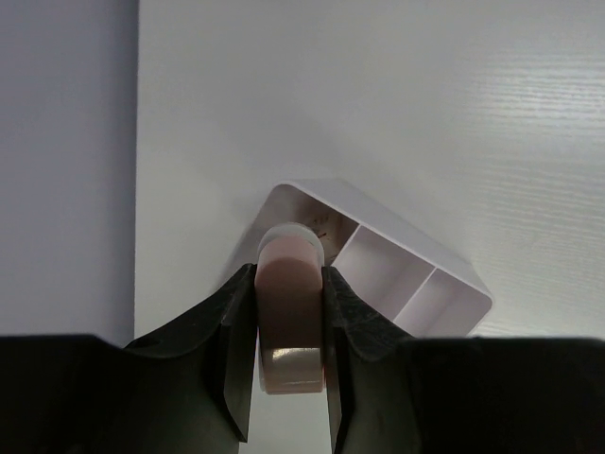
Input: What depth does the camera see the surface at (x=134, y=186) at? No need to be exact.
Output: 37 cm from the camera.
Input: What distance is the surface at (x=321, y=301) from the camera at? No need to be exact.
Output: Estimated at 12 cm.
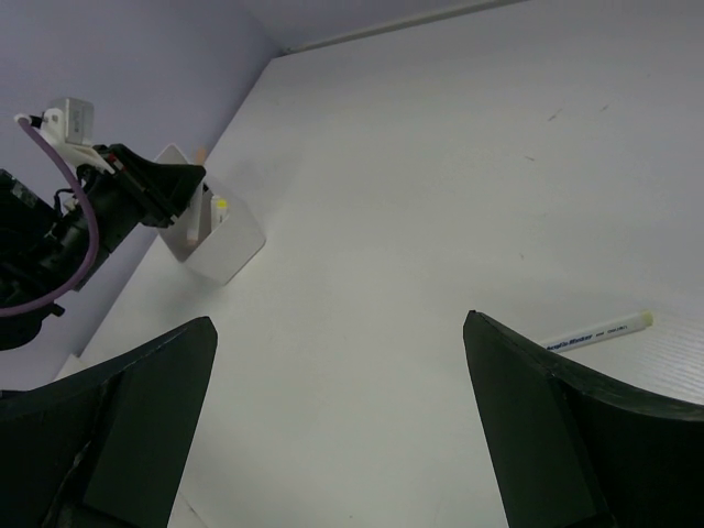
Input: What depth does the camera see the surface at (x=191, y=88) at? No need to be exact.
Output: 82 cm from the camera.
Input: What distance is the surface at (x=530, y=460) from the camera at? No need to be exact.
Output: Estimated at 9 cm.
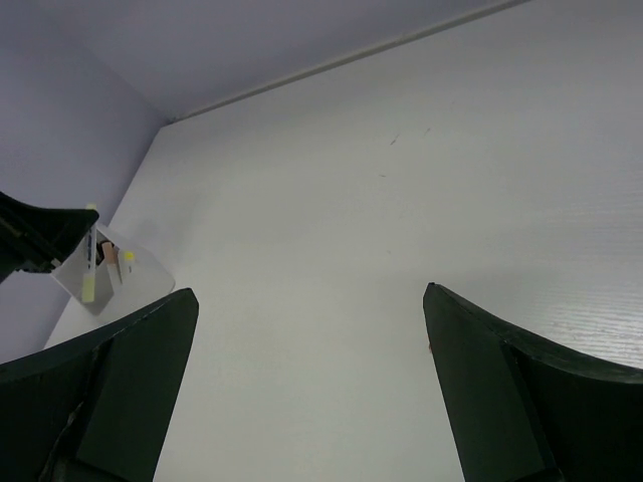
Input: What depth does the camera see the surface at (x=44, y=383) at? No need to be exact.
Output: 7 cm from the camera.
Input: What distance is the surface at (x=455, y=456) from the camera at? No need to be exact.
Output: Estimated at 29 cm.
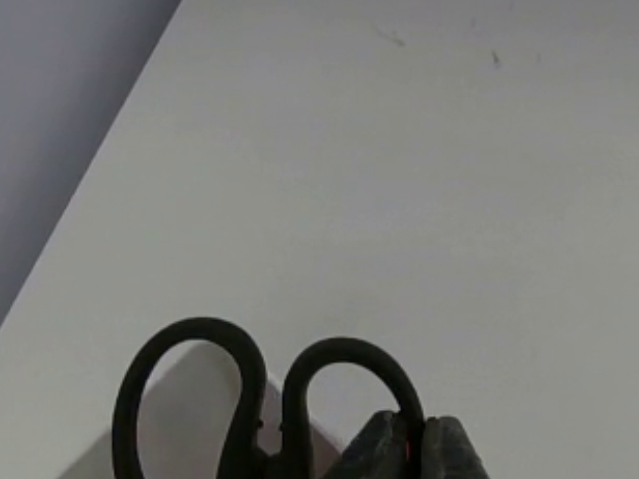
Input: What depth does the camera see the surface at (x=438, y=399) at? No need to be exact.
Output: 30 cm from the camera.
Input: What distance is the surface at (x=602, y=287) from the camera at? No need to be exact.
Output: Estimated at 30 cm.
